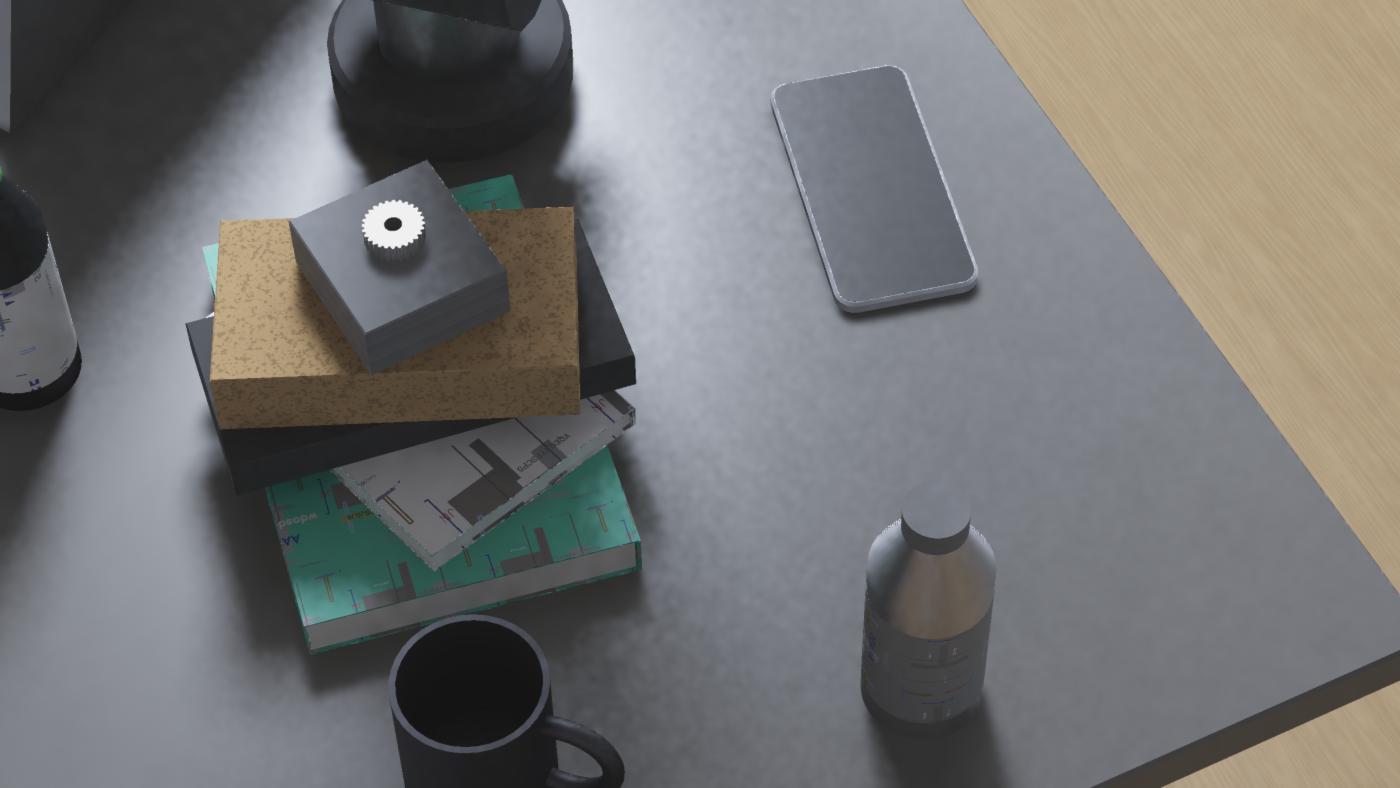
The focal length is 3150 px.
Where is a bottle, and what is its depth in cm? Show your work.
Location: (927, 616)
Endpoints: (865, 605), (991, 614)
Size in pixels = √((991 − 865)² + (614 − 605)²) = 126 px
Real size ≈ 5.6 cm
Distance = focal length × real size ÷ size in pixels = 3150 × 5.6 ÷ 126 = 140.0 cm
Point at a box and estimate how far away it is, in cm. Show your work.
Location: (406, 290)
Endpoints: (364, 187), (437, 344)
Size in pixels = √((437 − 364)² + (344 − 187)²) = 173 px
Real size ≈ 8.5 cm
Distance = focal length × real size ÷ size in pixels = 3150 × 8.5 ÷ 173 = 154.8 cm
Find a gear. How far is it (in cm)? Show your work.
Location: (402, 227)
Endpoints: (363, 236), (424, 226)
Size in pixels = √((424 − 363)² + (236 − 226)²) = 62 px
Real size ≈ 2.9 cm
Distance = focal length × real size ÷ size in pixels = 3150 × 2.9 ÷ 62 = 147.3 cm
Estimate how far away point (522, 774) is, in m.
1.395
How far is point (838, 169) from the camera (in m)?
1.657
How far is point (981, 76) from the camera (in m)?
1.706
